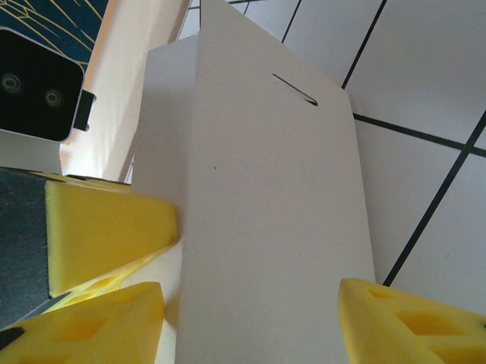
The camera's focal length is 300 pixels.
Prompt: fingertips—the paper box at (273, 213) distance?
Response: Approximately 43mm

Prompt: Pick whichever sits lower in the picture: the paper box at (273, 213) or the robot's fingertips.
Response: The robot's fingertips

